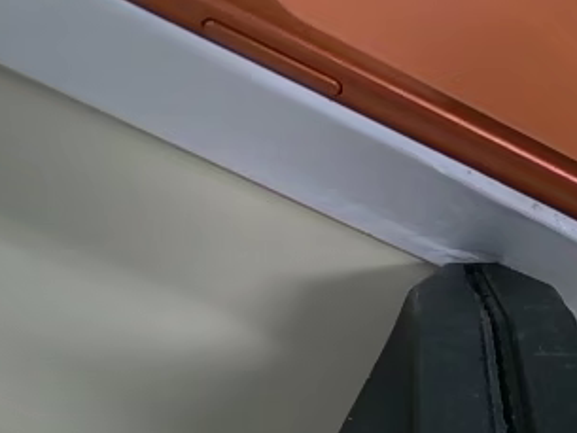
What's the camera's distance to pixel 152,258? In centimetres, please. 9.4
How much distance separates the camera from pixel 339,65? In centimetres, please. 8.4
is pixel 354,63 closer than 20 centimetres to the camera yes
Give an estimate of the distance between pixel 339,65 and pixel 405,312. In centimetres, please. 2.9
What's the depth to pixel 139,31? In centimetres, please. 8.4
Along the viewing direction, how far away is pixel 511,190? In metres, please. 0.086
